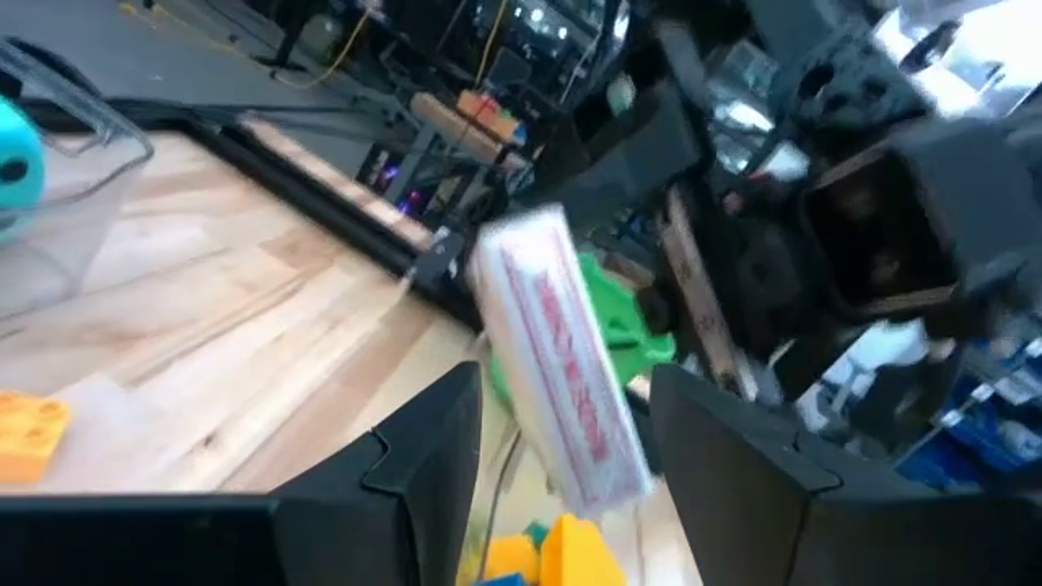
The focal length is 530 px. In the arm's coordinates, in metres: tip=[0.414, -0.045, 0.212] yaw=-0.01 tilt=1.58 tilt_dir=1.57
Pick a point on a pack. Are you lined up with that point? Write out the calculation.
Pack: at (557, 373)
Going straight down, the gripper lands at: (555, 413)
Offset right in the picture ≈ -0.003 m
Offset up in the picture ≈ 0.006 m
Picture right, in the arm's axes = (cos(yaw), sin(yaw)) = (cos(-0.01), sin(-0.01)) = (1.000, -0.010)
Picture up, in the arm's axes = (-sin(yaw), cos(yaw)) = (0.010, 1.000)
Move = offset right × picture right + offset up × picture up = -0.003 × (1.000, -0.010) + 0.006 × (0.010, 1.000) = (-0.003, 0.006) m
Target = tip + move = (0.414, -0.045) + (-0.003, 0.006) = (0.411, -0.039) m
Length of the move = √((-0.003)² + 0.006²) = 0.007 m
Lined up (within 0.02 m)? 0.007 < 0.02, so yes
